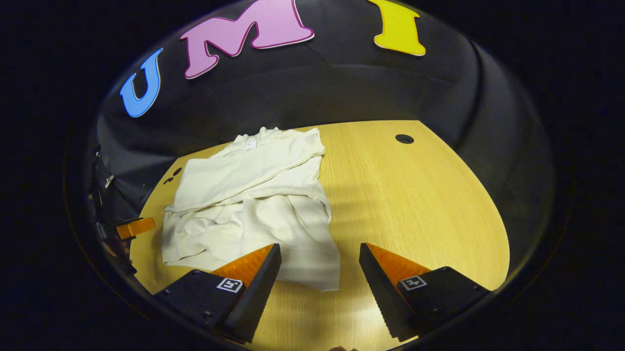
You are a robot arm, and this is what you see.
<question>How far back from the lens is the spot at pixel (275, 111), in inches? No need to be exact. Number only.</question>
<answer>17</answer>
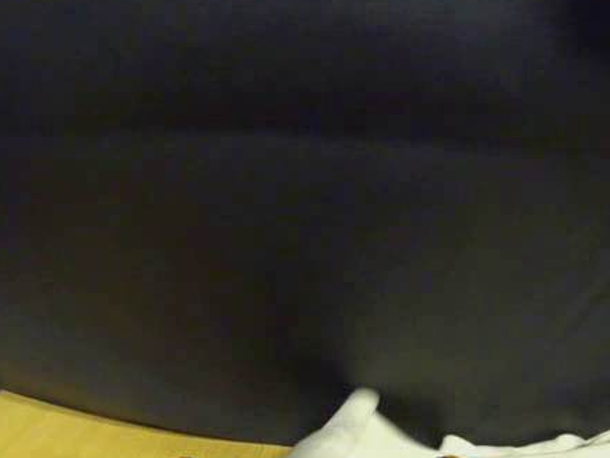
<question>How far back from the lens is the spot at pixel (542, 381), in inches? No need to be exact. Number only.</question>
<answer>8</answer>
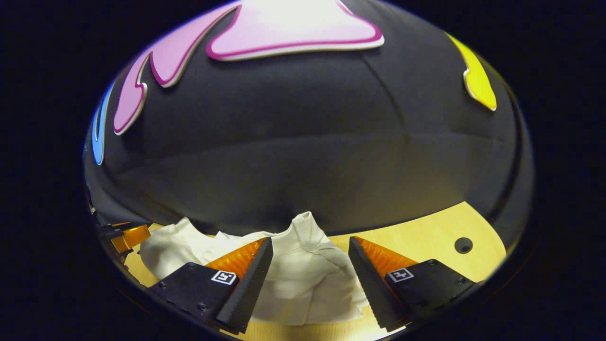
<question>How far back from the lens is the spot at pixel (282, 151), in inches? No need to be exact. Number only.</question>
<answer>6</answer>
